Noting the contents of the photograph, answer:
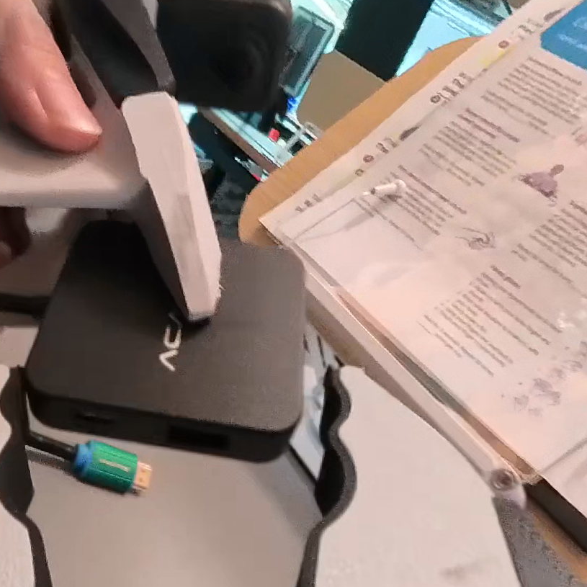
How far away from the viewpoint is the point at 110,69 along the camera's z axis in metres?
0.151

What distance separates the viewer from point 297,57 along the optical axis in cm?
293.8

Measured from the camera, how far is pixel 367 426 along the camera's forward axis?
10.7 centimetres

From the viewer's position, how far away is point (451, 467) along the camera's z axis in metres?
0.098

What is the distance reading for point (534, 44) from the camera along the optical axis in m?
0.480

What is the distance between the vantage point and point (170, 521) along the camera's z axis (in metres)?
0.266

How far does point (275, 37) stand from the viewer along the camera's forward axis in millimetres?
245
